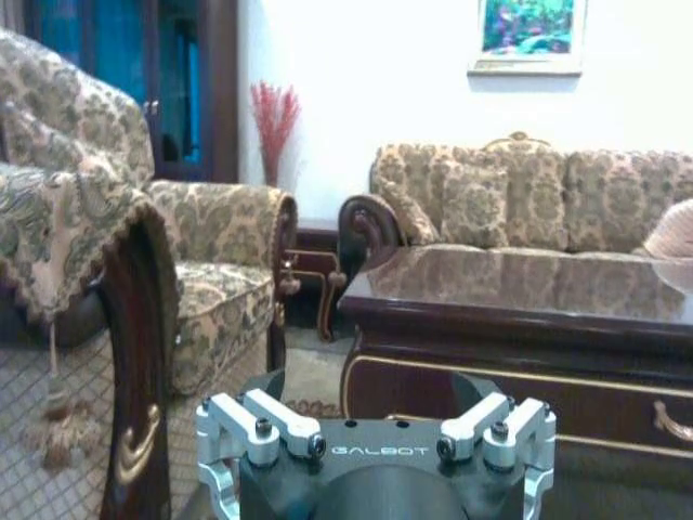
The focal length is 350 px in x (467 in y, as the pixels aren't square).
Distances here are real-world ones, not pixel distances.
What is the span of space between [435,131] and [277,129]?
3.917 feet

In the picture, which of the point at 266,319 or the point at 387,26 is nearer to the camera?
the point at 266,319

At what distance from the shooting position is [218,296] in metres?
0.96

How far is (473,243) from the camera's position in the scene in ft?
6.75

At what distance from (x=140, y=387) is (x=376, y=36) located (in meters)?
2.49

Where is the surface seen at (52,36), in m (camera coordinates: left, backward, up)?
(2.232, -2.597, 1.244)

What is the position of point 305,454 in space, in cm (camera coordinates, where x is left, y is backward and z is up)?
(1.7, -12.5, -5.2)

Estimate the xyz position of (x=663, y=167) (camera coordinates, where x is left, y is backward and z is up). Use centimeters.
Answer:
(-191.1, -214.7, 42.4)

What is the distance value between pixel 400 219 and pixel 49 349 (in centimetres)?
160.3

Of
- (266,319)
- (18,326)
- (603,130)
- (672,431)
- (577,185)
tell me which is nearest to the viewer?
(18,326)

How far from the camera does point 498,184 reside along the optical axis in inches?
87.40

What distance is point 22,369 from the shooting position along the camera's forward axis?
0.65m

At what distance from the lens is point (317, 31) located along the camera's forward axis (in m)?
2.69

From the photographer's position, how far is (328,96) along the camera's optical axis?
2717mm

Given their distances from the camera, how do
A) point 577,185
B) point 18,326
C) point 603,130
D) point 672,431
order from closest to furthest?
point 18,326 → point 672,431 → point 577,185 → point 603,130

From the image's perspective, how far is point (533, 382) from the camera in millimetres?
697

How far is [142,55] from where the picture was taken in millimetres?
2510

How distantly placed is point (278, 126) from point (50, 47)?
172.5 centimetres

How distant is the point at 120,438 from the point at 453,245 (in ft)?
5.40

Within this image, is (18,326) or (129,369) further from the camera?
(129,369)

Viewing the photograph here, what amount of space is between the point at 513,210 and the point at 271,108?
70.99 inches

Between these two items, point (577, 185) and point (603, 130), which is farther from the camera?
point (603, 130)

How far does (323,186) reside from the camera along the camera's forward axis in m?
2.78
